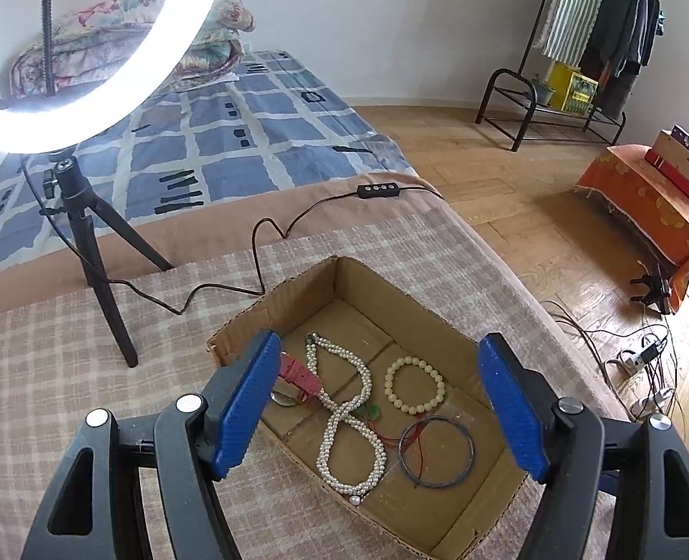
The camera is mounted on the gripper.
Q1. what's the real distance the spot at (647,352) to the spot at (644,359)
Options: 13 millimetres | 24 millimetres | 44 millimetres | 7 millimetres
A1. 24 millimetres

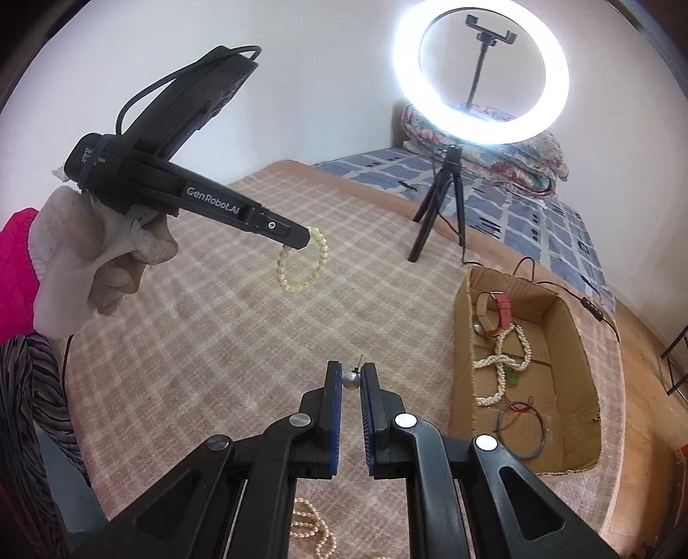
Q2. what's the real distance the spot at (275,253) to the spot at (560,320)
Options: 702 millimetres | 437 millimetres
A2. 437 millimetres

